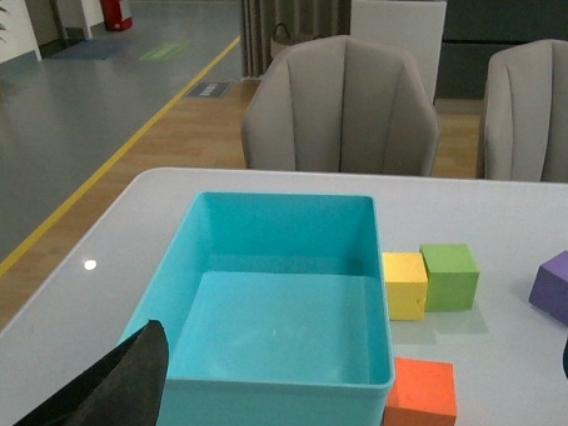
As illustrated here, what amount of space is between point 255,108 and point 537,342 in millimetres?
755

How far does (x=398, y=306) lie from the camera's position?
0.58 metres

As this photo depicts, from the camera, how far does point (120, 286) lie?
674 mm

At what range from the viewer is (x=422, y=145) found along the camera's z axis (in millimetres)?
1057

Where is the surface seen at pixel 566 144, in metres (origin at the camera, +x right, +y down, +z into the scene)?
(0.607, -0.149, 1.040)

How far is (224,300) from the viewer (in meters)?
0.63

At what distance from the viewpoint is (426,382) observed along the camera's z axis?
43.1 cm

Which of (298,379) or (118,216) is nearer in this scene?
(298,379)

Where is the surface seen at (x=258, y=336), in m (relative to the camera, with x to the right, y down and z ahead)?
(-0.029, 0.143, 0.574)

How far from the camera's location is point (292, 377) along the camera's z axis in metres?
0.52

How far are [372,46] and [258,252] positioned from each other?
57.8 centimetres

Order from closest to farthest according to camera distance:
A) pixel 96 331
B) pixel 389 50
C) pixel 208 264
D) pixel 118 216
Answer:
pixel 96 331, pixel 208 264, pixel 118 216, pixel 389 50

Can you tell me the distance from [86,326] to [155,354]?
22.23 inches

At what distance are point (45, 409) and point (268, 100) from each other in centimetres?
105.3

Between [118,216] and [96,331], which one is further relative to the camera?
[118,216]

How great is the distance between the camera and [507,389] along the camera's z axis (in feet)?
1.63

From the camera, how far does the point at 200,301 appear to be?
24.85 inches

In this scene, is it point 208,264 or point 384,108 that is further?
point 384,108

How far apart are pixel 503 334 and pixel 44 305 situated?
0.57 meters

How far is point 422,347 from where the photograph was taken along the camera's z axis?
55.2 centimetres

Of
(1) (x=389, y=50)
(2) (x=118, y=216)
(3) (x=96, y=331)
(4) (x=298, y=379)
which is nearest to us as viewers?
(4) (x=298, y=379)

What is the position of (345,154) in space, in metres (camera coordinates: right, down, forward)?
(0.142, -0.133, 1.141)

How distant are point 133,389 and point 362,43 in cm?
106.8
